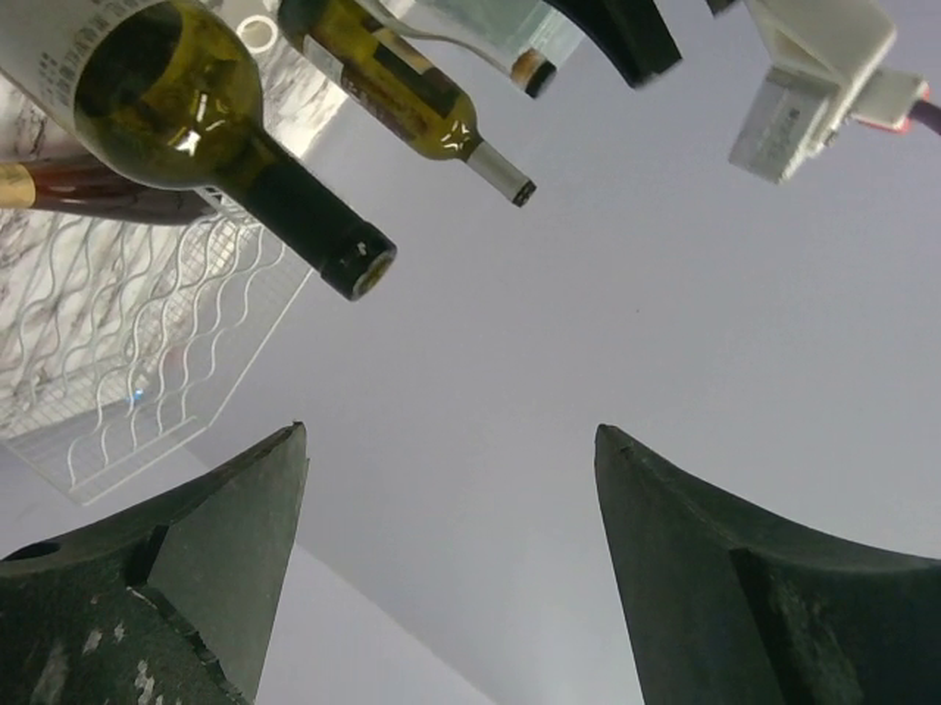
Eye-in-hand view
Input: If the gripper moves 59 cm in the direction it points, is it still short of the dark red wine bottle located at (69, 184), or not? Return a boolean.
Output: false
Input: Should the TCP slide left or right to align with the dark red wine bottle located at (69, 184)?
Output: Relative to the gripper, the dark red wine bottle located at (69, 184) is on the left.
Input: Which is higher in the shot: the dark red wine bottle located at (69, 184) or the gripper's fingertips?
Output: The dark red wine bottle located at (69, 184) is higher in the shot.
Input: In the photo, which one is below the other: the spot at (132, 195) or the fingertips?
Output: The fingertips appear below the spot at (132, 195) in the photo.
